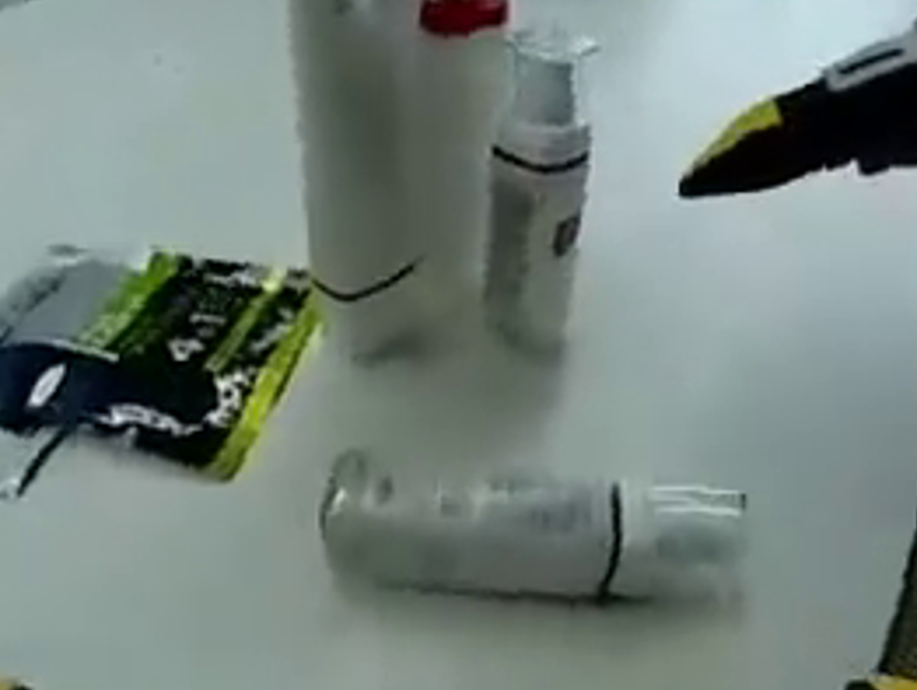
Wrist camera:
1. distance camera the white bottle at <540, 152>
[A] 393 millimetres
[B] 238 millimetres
B
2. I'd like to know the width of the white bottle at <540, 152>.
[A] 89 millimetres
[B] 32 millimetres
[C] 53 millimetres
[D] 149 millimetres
B
